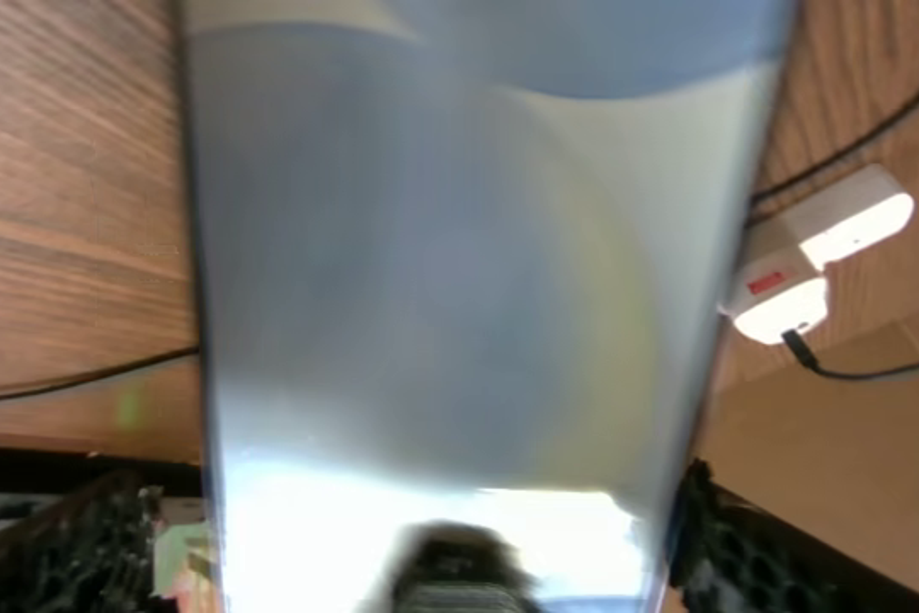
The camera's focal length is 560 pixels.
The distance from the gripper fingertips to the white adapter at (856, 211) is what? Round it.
I'd put it at 0.32 meters.

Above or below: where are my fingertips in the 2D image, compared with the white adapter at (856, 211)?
In the 2D image, the fingertips are below the white adapter at (856, 211).

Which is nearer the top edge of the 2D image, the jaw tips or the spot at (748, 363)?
The spot at (748, 363) is closer to the top edge than the jaw tips.

